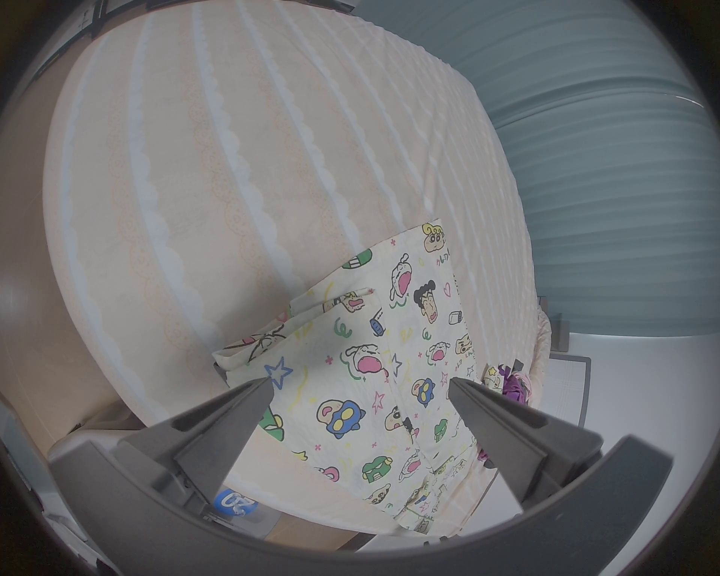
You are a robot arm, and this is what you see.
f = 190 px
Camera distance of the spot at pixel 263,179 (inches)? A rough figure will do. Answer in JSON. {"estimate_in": 6}
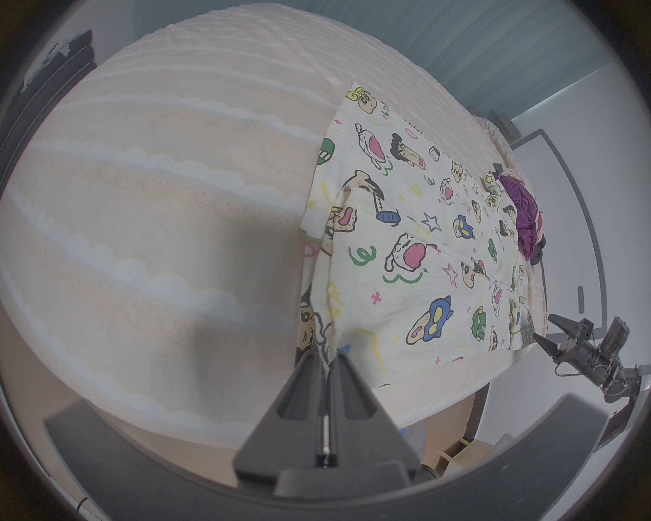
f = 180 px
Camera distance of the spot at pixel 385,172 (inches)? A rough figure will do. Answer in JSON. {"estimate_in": 6}
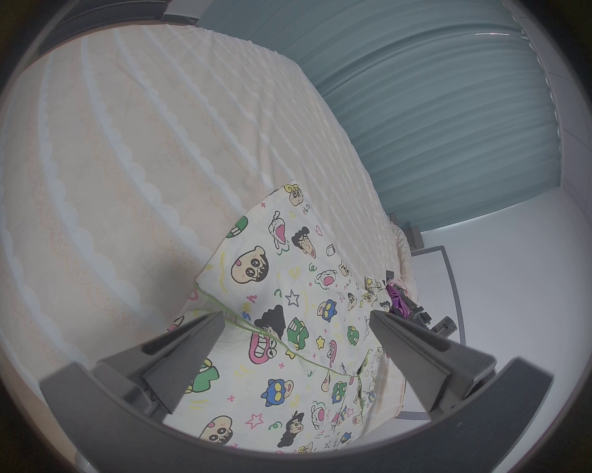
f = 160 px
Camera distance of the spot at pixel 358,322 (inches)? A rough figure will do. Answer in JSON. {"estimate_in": 14}
